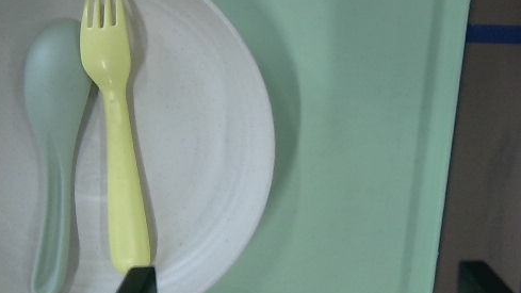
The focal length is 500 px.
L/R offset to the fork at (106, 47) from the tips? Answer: left by 9.6 cm
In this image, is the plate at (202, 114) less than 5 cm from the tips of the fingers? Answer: no
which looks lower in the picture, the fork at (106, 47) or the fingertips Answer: the fingertips
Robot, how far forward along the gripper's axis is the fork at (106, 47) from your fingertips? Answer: about 10.2 cm
